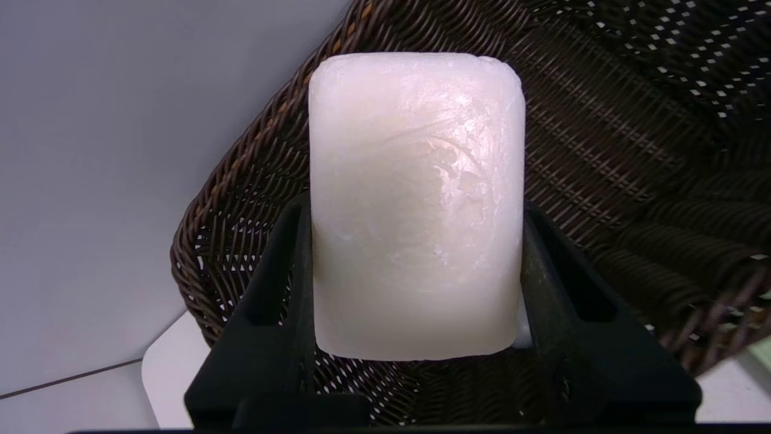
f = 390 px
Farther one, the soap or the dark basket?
the dark basket
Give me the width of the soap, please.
approx. 0.063 m
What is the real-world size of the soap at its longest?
approx. 0.089 m
